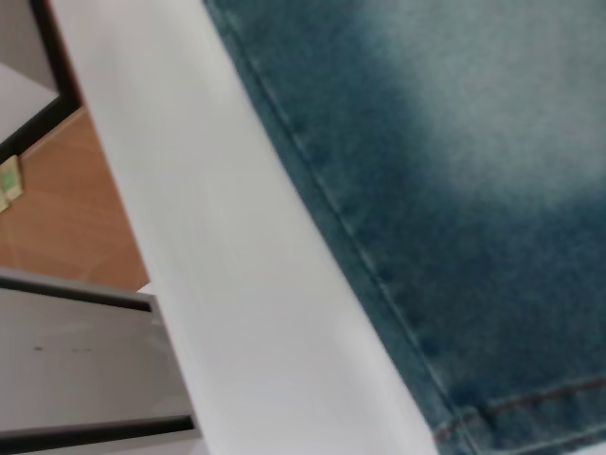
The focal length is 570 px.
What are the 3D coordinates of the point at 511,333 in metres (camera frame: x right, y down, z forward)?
(0.076, 0.039, 0.216)

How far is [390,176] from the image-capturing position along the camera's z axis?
0.822 ft

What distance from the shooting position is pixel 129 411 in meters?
0.58

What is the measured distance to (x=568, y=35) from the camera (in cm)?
23.4

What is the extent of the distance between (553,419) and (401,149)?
4.78 inches

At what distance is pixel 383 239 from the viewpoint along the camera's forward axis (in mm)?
245

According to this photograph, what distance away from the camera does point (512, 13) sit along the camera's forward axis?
0.807ft

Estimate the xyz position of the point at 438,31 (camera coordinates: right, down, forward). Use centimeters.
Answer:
(5.8, -8.8, 25.8)

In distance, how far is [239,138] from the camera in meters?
0.29

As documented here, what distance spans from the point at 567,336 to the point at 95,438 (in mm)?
455

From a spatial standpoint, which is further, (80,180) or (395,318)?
(80,180)

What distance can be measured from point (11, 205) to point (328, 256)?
169.3 centimetres

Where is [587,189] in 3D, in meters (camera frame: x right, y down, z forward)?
(0.105, -0.015, 0.218)

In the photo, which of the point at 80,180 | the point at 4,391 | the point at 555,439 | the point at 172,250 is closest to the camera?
the point at 555,439

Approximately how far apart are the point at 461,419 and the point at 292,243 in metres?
0.10

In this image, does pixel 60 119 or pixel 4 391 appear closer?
pixel 4 391

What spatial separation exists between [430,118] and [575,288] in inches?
3.60

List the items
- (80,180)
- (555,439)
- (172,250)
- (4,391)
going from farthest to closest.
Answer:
(80,180), (4,391), (172,250), (555,439)

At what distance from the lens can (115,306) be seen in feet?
2.19

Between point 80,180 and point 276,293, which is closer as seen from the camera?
point 276,293

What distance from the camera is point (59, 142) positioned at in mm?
1673

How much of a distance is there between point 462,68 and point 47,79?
5.352 feet

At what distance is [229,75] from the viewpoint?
302 millimetres
